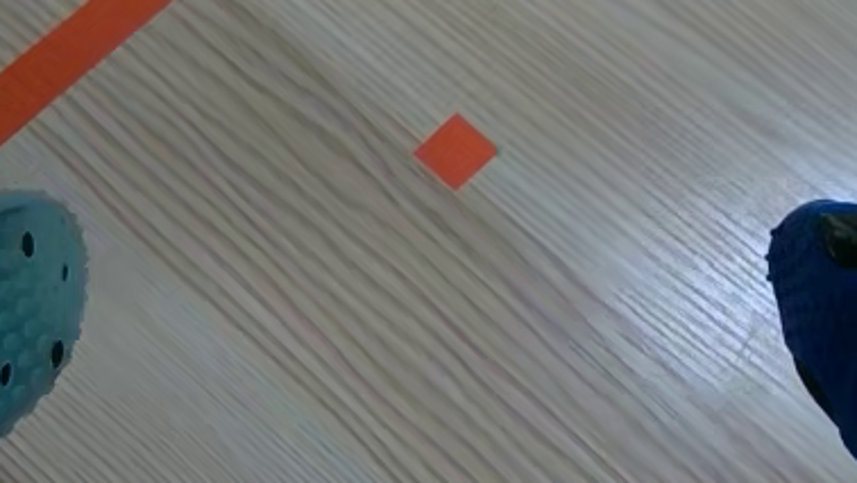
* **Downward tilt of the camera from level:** 73°
